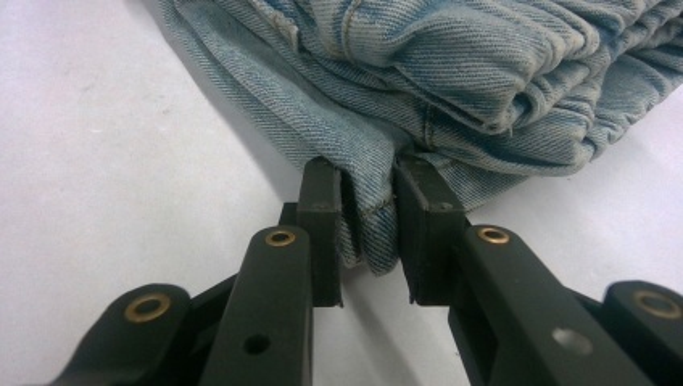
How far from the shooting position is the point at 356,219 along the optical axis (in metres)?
0.082

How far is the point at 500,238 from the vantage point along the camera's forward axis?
6.6 cm

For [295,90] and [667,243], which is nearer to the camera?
[295,90]

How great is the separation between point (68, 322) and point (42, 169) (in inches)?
1.87

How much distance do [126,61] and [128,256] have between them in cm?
7.4

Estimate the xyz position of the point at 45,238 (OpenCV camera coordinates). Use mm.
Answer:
(-81, 13, 95)

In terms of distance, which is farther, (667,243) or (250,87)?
(667,243)

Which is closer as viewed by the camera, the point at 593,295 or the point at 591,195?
the point at 593,295

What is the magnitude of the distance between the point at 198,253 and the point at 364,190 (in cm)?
5.3

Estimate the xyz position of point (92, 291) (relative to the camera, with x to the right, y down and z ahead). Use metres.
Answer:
(-0.065, 0.026, 0.091)

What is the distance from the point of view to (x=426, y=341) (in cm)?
9.8

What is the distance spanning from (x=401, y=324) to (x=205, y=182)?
7.3cm

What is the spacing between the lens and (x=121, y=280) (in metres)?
0.093

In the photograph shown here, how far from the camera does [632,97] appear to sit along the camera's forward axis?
117 millimetres

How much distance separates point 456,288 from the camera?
0.227ft

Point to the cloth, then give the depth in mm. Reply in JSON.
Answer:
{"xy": [369, 213], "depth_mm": 79}

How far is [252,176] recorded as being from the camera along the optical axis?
11.3 cm

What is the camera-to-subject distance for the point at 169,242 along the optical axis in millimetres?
100
